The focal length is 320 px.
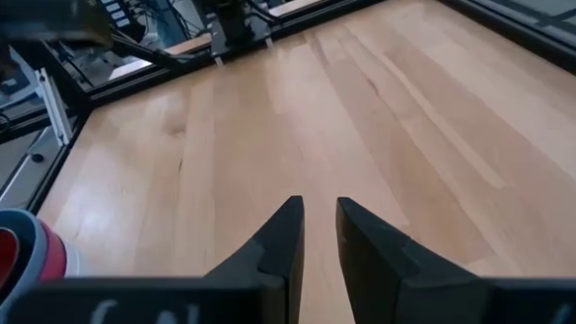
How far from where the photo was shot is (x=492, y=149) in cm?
31.1

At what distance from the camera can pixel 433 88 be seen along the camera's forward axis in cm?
40.3

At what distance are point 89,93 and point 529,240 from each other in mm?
796

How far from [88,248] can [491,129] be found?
0.478 meters

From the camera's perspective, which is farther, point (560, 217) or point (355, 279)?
point (560, 217)

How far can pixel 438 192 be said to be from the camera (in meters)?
0.295

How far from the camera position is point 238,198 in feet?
1.209

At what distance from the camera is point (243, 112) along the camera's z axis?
0.496 m

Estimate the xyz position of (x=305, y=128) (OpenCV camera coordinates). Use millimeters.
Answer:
(23, -44, 423)

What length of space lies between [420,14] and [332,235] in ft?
1.509

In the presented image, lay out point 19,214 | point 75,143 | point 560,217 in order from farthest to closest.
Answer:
point 75,143
point 19,214
point 560,217

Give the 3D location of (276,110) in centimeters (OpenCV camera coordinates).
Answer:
(-1.7, -7.6, 47.2)

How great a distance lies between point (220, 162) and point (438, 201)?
0.267 m

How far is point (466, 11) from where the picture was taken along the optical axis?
504 millimetres

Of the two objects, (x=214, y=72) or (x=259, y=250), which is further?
(x=214, y=72)

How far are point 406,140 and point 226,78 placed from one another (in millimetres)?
372

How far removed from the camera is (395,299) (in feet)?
0.204

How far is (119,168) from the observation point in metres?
0.486

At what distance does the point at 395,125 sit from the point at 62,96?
640 millimetres

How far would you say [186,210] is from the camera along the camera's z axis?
379mm

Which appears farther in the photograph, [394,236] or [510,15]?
[510,15]

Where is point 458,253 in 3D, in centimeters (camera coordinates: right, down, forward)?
(13.7, 7.4, 25.1)

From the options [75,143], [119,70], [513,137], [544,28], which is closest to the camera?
[513,137]
